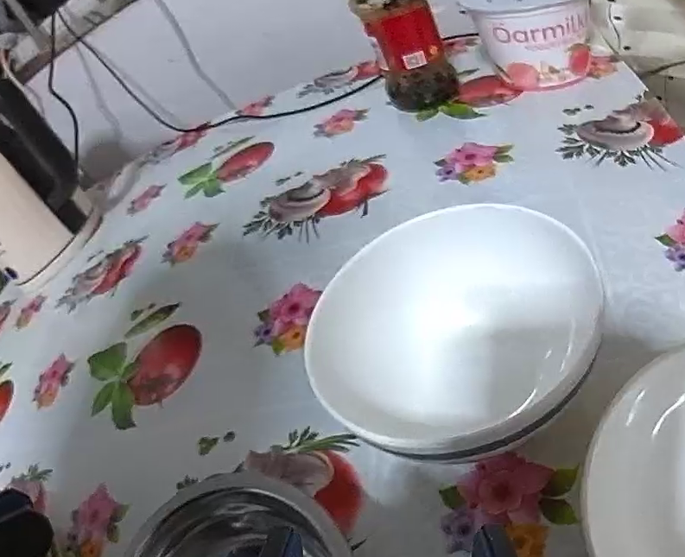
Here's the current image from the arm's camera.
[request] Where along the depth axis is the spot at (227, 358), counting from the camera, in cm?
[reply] Maybe 32.7 centimeters.
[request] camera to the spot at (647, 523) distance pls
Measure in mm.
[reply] It's 138 millimeters away.
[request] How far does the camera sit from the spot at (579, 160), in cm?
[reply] Roughly 33.1 centimeters from the viewpoint.
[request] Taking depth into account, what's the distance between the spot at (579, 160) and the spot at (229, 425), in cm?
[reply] That's roughly 28.1 centimeters.
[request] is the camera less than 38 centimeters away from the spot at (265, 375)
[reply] yes
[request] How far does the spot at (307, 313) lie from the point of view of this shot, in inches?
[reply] About 12.8 inches.
